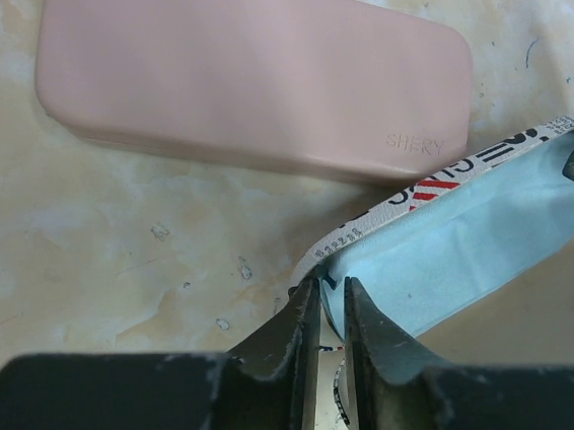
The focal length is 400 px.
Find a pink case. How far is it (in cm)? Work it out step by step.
Location: (254, 74)
Edges: (38, 48), (469, 104)
Size in pixels = √((469 - 38)² + (104 - 48)²) = 435 px
Real size ≈ 16.1 cm
Distance = focal length × real size / size in pixels = 400 × 16.1 / 435 = 14.8 cm
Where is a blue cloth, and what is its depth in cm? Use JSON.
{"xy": [456, 246], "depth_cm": 18.1}
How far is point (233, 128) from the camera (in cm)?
14.4
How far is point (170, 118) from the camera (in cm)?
13.9
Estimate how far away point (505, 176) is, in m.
0.170
